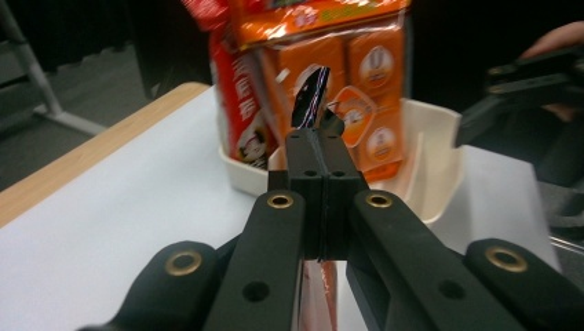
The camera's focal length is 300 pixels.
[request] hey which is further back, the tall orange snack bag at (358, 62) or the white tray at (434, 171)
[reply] the white tray
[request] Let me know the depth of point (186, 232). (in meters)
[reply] 0.297 m
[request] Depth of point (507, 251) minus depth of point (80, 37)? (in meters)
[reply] -1.886 m
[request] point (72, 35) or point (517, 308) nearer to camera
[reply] point (517, 308)
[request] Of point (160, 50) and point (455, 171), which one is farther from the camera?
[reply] point (160, 50)
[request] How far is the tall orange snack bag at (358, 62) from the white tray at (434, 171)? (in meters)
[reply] 0.152 m
